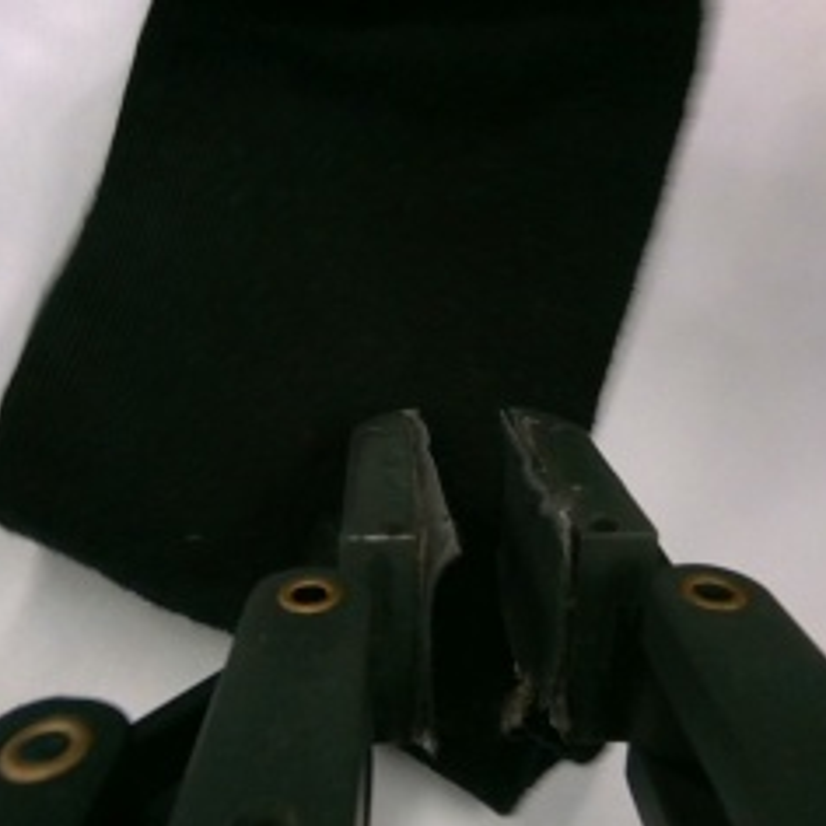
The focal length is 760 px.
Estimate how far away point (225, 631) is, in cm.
9.7
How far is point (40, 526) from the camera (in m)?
0.112
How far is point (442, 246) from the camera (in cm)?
14.1
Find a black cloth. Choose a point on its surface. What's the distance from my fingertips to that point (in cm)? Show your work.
Where the fingertips would meet: at (467, 470), depth ≈ 11.4 cm
Black cloth: at (362, 264), depth ≈ 13.3 cm
Forward = object depth − fingertip depth = 13.3 − 11.4 = 1.9 cm
Right of the fingertips ≈ -1.7 cm
Down from the fingertips ≈ -3.5 cm
Distance = √(forward² + right² + down²) = √(1.9² + (-1.7)² + (-3.5)²) = 4.3 cm
